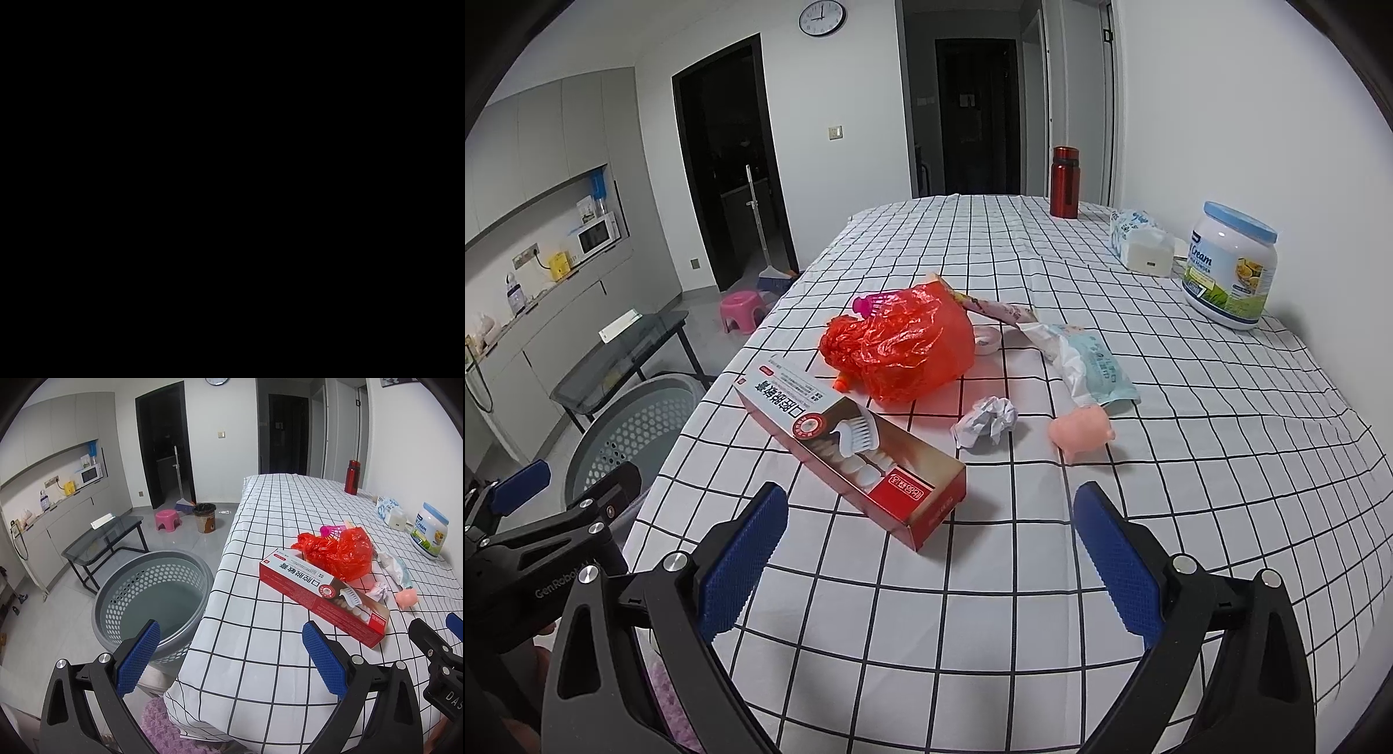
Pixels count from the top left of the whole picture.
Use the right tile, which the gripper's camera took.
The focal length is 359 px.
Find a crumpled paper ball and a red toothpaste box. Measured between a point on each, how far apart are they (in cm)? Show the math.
Crumpled paper ball: pixel (983, 426), depth ≈ 24.6 cm
Red toothpaste box: pixel (853, 446), depth ≈ 22.0 cm
Offset across the image ≈ 8.6 cm
Depth offset = 24.6 - 22.0 = 2.6 cm
Distance = √(offset across the image² + depth offset²) = √(8.6² + 2.6²) = 9.0 cm
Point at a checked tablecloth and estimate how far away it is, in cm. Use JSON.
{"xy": [987, 608], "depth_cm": 16.9}
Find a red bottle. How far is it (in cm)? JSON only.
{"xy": [1063, 181], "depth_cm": 70.8}
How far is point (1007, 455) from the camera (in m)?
0.250
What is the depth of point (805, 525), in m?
0.217
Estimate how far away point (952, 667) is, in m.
0.145
